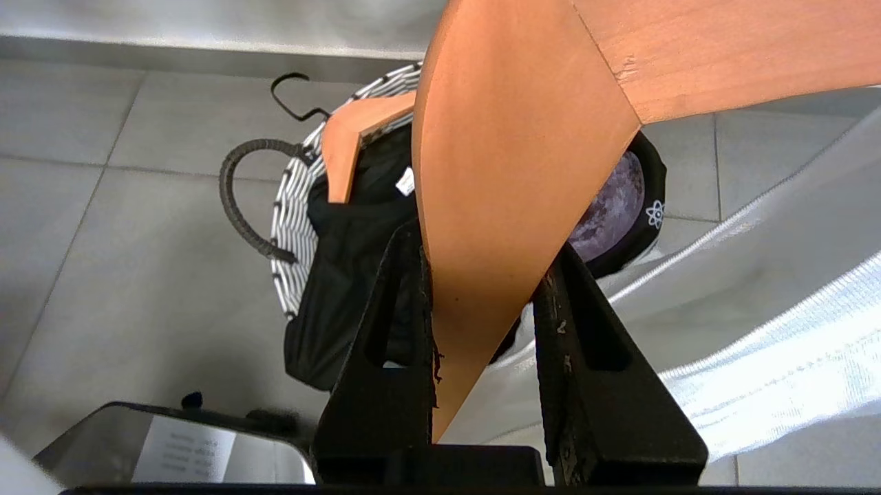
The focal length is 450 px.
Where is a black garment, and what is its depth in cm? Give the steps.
Position in the image: (353, 225)
Opposite edges: (285, 361), (400, 128)
Size in the image = sqrt((400 - 285)^2 + (361 - 128)^2) = 260 px
Real size ≈ 26.5 cm
Depth = focal length * real size / size in the image = 450 * 26.5 / 260 = 45.9 cm
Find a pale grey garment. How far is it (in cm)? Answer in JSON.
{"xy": [610, 217], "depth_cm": 37.1}
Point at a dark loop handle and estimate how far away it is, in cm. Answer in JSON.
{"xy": [246, 234], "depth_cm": 43.4}
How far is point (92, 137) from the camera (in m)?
0.930
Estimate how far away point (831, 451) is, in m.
0.650
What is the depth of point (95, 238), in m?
0.856
